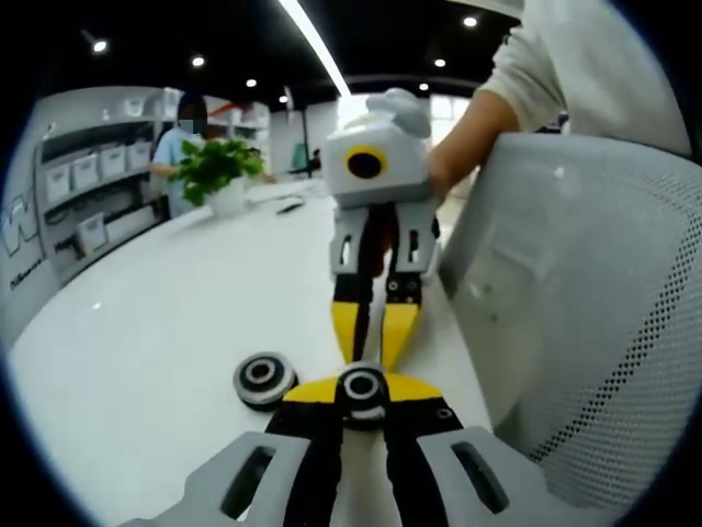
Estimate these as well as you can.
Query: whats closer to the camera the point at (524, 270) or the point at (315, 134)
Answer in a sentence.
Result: The closer one is the point at (524, 270).
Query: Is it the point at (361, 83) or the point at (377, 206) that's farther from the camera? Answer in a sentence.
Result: The farther one is the point at (361, 83).
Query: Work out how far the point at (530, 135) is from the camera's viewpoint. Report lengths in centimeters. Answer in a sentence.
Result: I'd estimate 16.6 cm.
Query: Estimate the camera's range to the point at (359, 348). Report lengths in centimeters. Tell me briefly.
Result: Estimated at 15.3 cm.
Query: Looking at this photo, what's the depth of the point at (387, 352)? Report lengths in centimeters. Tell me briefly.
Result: 13.8 cm or so.
